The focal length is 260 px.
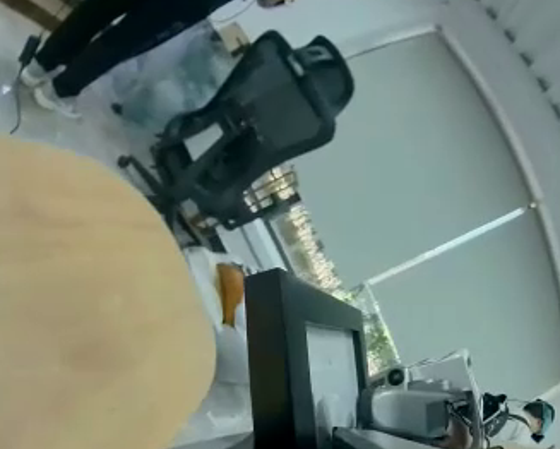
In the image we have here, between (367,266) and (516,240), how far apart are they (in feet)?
4.436

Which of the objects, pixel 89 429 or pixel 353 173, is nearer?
pixel 89 429

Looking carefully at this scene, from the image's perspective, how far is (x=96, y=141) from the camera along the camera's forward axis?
50.08 inches

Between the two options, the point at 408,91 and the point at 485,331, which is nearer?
the point at 485,331

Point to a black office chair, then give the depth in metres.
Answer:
[250,122], 1.036 metres

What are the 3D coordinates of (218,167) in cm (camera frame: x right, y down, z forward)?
(-25.3, -24.3, 110.4)

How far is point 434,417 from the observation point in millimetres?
141

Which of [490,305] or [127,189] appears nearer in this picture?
[127,189]

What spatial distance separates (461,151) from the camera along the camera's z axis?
1.964 metres

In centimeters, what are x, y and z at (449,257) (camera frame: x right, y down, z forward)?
(136.5, 20.4, 186.8)

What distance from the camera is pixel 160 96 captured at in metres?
1.677

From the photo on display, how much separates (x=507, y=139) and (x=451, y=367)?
263.1 centimetres

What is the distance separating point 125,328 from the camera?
341 mm

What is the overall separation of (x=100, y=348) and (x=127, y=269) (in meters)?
0.161

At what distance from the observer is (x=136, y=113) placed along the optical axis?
65.93 inches

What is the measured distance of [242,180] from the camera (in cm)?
111.8

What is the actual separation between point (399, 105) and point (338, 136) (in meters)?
0.602

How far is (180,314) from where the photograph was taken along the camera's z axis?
1.603 feet
